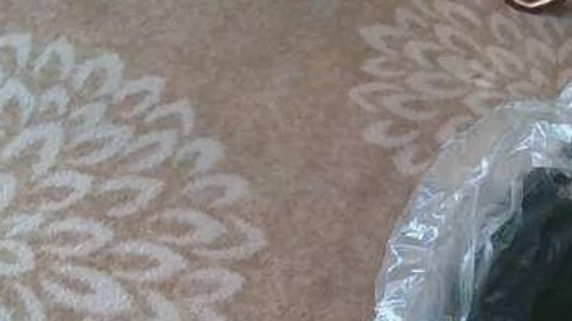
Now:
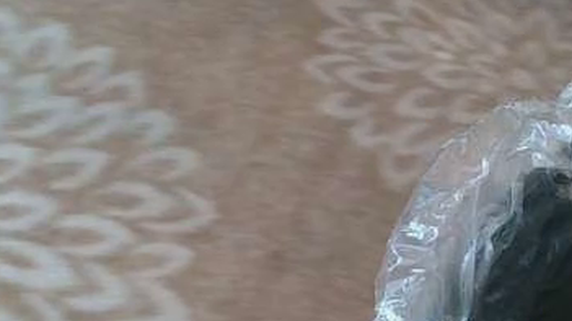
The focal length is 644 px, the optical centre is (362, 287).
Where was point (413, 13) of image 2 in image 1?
[453, 42]
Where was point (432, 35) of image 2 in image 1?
[472, 63]
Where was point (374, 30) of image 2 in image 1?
[415, 58]
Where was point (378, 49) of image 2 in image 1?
[420, 78]
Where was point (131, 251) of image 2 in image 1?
[183, 277]
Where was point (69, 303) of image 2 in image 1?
out of view
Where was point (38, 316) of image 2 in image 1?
out of view
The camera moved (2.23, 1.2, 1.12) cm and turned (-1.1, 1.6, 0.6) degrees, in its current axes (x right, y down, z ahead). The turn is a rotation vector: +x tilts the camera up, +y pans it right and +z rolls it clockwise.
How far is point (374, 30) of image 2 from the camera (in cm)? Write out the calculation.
In image 1: (415, 58)
Lens distortion: small
Without the rotation = (415, 58) rotated by (1.1, -1.6, -0.6) degrees = (395, 44)
Shift in x = 395 − 374 = 21 px
Pixels from centre = 395 − 362 = 33 px
Depth = (focal length × move right − pixels from centre × move ahead) / shift = (644 × 2.23 − 33 × 1.12) / 21 = (1436.12 − 36.96) / 21 = 1399.16 / 21 = 66.6 cm
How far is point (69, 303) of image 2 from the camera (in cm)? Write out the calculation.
In image 1: out of view, so can't triangulate
Estimated depth ≈ 46.8 cm
